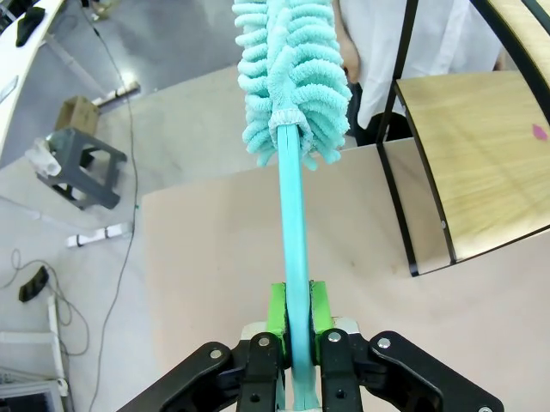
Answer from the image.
### I'd like to know how much farther point (208,217) is than point (255,114) from where the camera is.
around 33.1 cm

### Judging from the image, how far is point (225,51) from point (255,114)?
around 189.8 cm

### Tell me how far into the scene point (451,392) sits, measured from the camera.
around 6.8 cm

### what is distance of point (189,274) to the camera
around 44.9 cm

### How far does the camera sit from point (191,159)?
around 156.8 cm

